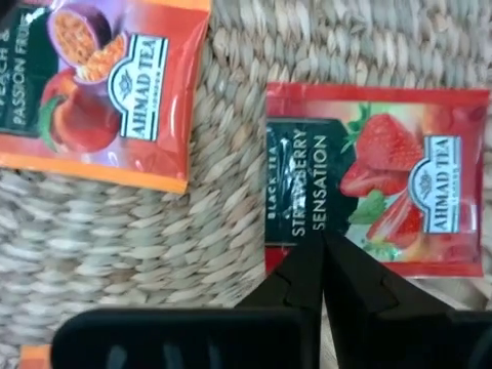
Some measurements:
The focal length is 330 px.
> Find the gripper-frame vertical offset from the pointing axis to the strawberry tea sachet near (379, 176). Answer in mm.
It's 21 mm up in the gripper's frame.
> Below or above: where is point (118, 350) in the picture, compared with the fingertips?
In the picture, point (118, 350) is below the fingertips.
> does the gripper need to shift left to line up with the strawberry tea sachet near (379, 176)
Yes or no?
No
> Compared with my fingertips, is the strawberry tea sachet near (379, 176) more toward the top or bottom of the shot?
The strawberry tea sachet near (379, 176) is closer to the top edge than the fingertips.
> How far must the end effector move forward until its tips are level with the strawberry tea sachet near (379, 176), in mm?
8 mm along the approach axis.
